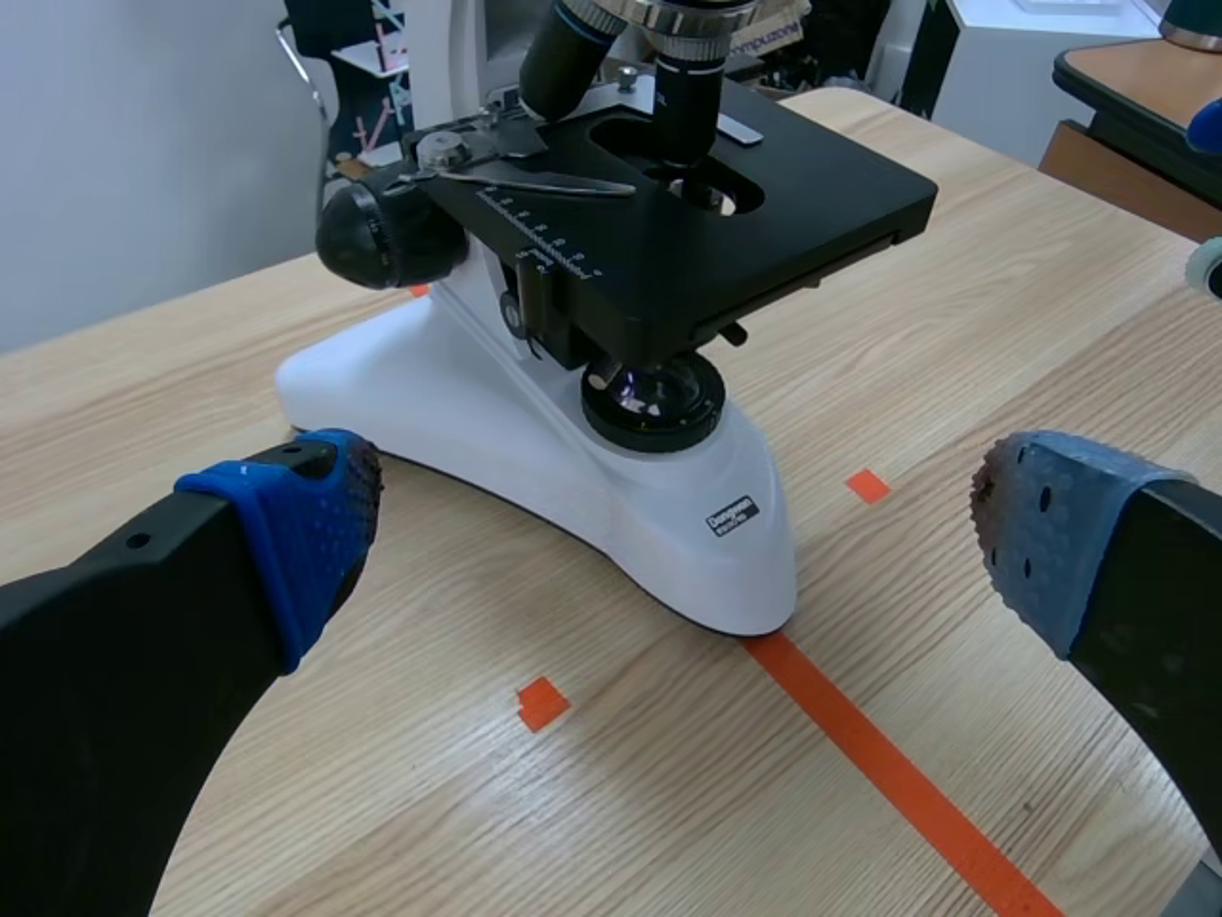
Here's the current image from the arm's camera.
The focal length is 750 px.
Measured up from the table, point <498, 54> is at 7.6 inches.
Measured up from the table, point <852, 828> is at 0.0 inches.
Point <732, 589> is 1.5 inches above the table.
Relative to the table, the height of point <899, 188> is 7.2 inches.
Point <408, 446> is 1.1 inches above the table.
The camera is 12.3 inches above the table.
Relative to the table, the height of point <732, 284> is 7.1 inches.
